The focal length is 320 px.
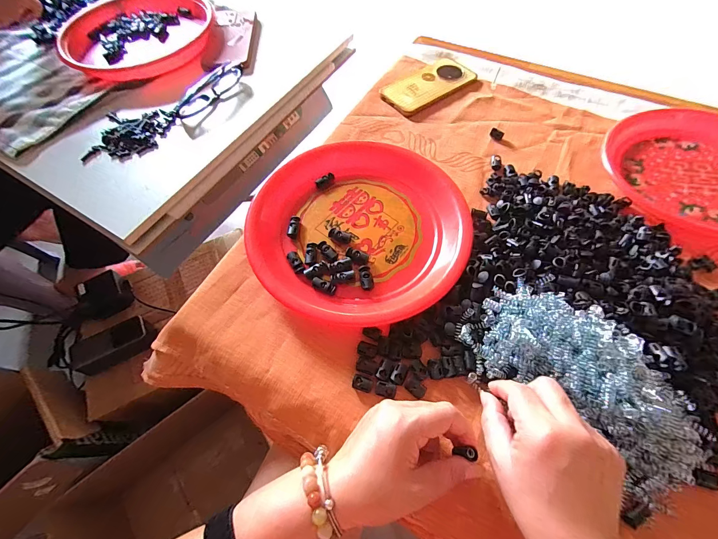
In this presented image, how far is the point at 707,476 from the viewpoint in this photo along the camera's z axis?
0.885ft

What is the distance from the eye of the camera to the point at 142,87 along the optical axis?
1.658 ft

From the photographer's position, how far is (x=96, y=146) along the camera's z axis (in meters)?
0.45

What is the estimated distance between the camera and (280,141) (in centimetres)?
64.6

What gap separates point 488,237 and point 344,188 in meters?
0.20

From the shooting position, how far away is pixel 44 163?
45.4 cm

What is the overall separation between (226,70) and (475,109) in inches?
15.65

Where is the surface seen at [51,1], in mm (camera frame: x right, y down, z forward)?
(-609, -531, 634)

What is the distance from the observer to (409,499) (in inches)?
8.85

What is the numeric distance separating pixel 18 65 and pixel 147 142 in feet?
1.26

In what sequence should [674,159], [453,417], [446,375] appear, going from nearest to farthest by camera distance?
[453,417] → [446,375] → [674,159]

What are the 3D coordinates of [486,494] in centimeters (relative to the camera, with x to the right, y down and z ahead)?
(10.8, 19.1, 27.2)

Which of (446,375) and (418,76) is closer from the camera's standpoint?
(446,375)

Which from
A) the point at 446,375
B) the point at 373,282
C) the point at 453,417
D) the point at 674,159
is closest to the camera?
the point at 453,417

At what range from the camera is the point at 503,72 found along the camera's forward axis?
0.55 m

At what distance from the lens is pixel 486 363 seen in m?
0.31

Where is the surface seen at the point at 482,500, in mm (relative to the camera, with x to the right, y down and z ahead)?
(104, 196, 272)

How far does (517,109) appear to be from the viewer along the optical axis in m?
0.51

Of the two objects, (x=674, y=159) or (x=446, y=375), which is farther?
(x=674, y=159)

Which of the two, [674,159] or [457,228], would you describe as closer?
[457,228]

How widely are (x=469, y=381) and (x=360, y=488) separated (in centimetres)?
14.4

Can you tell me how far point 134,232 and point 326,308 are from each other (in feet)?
0.84

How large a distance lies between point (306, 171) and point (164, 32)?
0.44m
